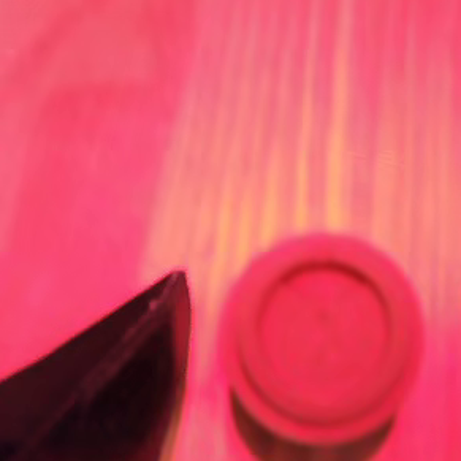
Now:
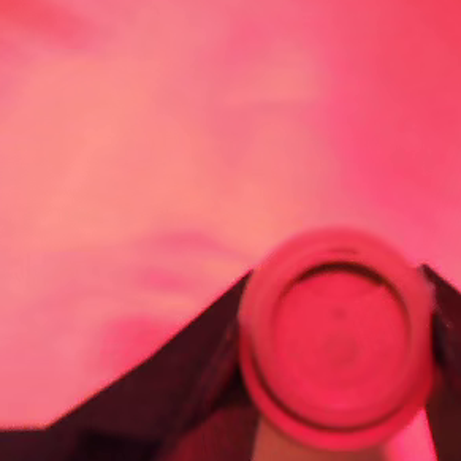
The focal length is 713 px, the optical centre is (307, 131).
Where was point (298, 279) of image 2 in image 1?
moved
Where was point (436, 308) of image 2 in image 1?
on the gripper
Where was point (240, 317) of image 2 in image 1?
on the gripper
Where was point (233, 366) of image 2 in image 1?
on the gripper
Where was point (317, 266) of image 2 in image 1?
moved
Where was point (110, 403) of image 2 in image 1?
on the gripper
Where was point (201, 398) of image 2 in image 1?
on the gripper
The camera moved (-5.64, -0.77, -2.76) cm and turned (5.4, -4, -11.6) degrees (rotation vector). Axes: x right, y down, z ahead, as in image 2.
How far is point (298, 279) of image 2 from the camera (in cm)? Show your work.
In image 1: it moved, so can't triangulate
Estimated depth: about 10.9 cm
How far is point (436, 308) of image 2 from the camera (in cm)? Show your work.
In image 1: it moves with the camera, so can't triangulate
Estimated depth: about 10.7 cm
